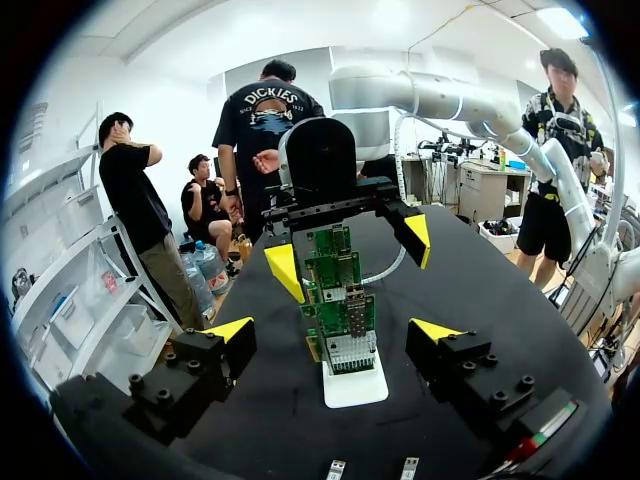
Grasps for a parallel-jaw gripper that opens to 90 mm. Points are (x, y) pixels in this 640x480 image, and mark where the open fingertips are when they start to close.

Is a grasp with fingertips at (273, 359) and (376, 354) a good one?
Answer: No

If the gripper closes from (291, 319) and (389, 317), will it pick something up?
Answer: Yes

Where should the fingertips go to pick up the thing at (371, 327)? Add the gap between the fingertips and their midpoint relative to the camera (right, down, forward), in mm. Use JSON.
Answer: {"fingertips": [[298, 318], [382, 316]], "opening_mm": 75, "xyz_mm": [8, 64, 176]}

